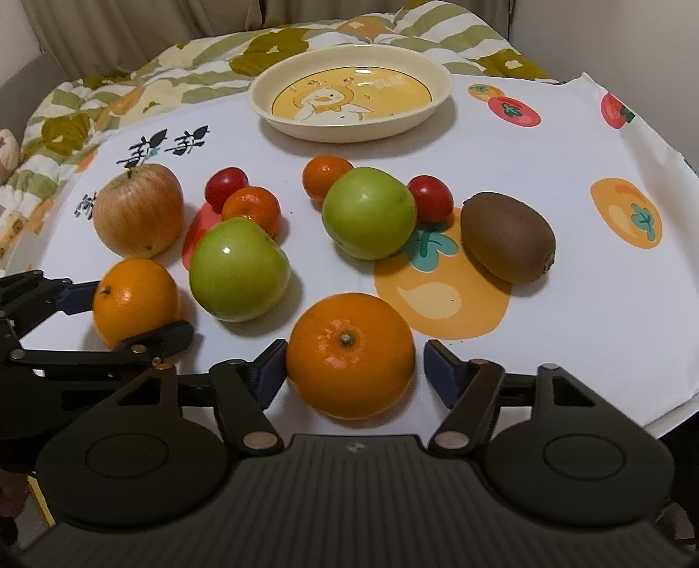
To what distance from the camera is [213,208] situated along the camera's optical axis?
226 mm

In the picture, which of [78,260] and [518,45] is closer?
[78,260]

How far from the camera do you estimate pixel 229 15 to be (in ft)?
2.851

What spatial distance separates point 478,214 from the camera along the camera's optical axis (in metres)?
0.177

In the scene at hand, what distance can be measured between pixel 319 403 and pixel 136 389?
2.67 inches

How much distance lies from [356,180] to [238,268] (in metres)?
0.076

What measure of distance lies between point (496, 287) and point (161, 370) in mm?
175

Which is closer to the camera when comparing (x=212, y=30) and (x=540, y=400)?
(x=540, y=400)

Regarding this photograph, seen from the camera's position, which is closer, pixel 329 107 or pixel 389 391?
pixel 389 391

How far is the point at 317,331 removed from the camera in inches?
4.69

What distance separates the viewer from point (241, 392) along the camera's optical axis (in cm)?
7.7

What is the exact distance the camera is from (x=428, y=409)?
14.6cm

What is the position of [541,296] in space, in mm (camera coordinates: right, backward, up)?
(115, -175, -17)

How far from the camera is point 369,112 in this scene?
0.909ft

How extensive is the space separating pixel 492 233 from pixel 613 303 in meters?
0.105

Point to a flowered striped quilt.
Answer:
(131, 88)

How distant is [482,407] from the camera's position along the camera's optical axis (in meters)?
0.068

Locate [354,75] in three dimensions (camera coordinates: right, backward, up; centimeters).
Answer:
(0.1, -32.4, 21.9)
